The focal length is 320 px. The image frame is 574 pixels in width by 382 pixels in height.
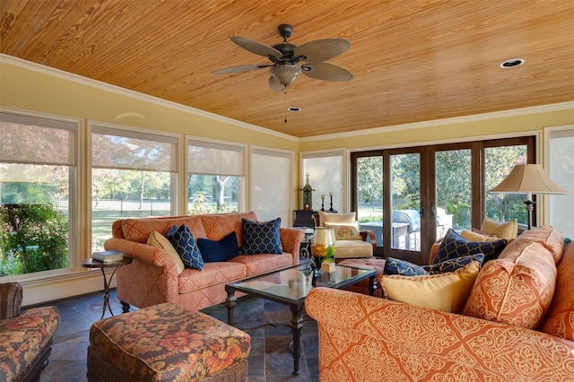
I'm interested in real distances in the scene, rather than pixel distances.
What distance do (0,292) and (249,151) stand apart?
13.8 ft

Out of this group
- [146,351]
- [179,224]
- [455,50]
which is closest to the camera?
[146,351]

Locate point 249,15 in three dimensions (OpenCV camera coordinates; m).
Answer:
(-0.26, -1.25, 2.28)

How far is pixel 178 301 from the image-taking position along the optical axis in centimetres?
279

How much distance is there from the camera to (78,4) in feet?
7.20

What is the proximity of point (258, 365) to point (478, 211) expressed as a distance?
13.8 feet

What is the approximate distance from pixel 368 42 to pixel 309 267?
6.64ft

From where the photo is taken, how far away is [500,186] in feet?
9.82

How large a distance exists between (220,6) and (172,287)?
221 centimetres

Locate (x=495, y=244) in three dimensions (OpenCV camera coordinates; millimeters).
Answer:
(1385, 354, 2131)

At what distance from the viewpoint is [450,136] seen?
5.08m

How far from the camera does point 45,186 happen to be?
3484 millimetres

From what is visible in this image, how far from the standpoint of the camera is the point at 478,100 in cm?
414

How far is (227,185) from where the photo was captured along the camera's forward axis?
215 inches

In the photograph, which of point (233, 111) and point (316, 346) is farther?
point (233, 111)

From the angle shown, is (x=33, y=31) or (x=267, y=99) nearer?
(x=33, y=31)

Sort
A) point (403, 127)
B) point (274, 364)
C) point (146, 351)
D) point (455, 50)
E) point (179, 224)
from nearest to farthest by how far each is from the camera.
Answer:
point (146, 351), point (274, 364), point (455, 50), point (179, 224), point (403, 127)

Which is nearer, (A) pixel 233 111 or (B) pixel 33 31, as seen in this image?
(B) pixel 33 31

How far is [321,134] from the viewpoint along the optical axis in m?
6.41

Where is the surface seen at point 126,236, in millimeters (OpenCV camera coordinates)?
(-1582, 447, 3170)

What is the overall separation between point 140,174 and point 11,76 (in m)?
1.64

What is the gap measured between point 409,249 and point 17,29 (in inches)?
225

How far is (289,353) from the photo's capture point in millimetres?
2361
